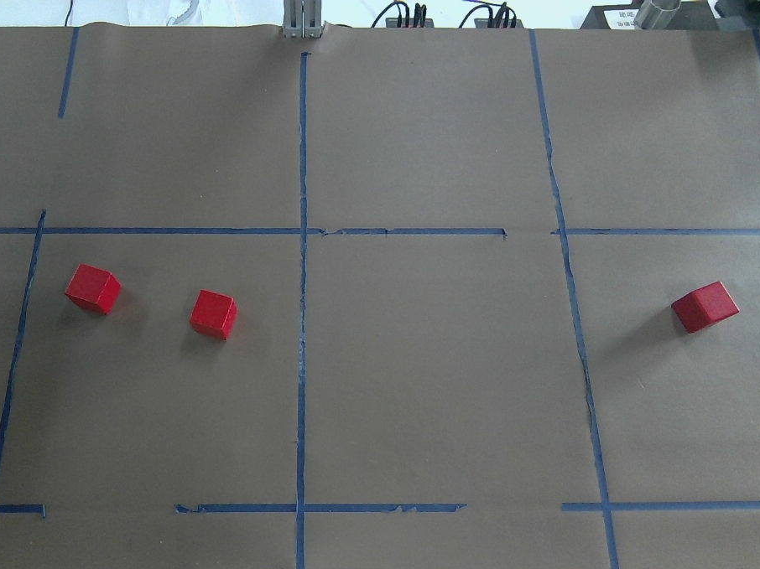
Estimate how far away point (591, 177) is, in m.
0.94
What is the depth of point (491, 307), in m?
0.86
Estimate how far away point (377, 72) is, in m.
1.01
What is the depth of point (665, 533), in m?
0.75
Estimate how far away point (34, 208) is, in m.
0.90
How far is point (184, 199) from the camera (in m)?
0.92
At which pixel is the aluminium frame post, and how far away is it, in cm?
(302, 18), 99.2 cm
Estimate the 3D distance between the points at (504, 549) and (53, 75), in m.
1.01
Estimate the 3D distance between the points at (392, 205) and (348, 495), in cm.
43.5
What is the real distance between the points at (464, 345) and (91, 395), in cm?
52.3
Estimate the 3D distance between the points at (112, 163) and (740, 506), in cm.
101.6
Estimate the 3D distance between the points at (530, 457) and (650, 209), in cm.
44.5
